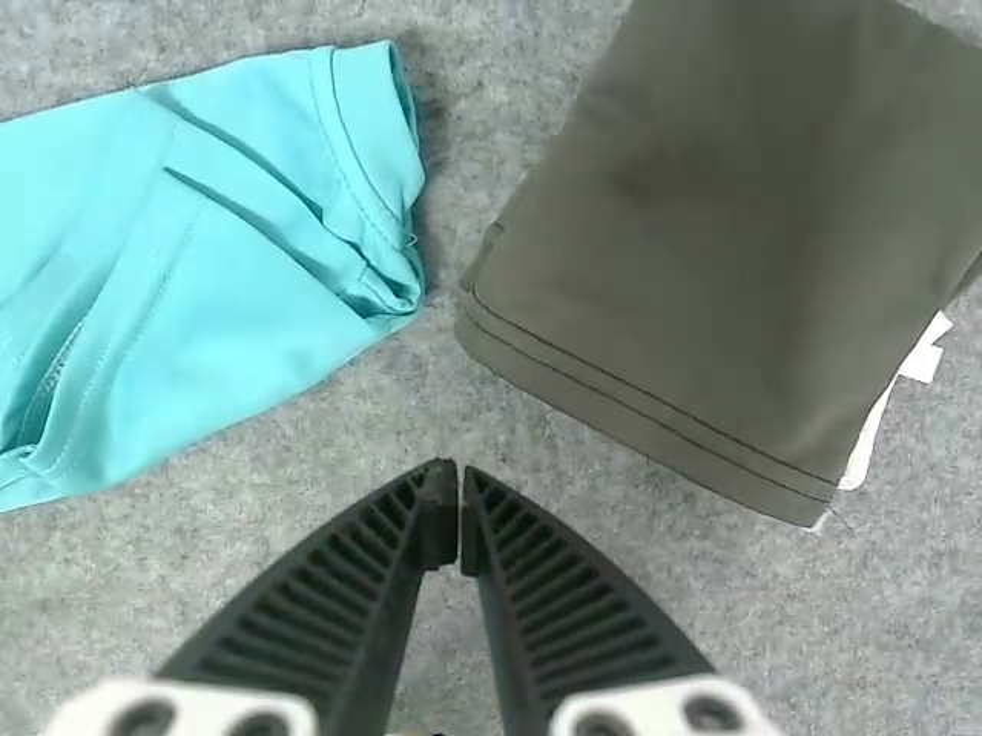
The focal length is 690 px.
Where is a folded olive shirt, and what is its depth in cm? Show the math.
Position in the image: (737, 230)
Edges: (573, 106), (924, 328)
Span in the image = sqrt((924 - 573)^2 + (328 - 106)^2) = 415 px
Actual span: about 13.5 cm
Depth = focal length * actual span / span in the image = 690 * 13.5 / 415 = 22.4 cm
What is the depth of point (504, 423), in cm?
27.3
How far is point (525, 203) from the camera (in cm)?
22.9
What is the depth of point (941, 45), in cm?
21.5
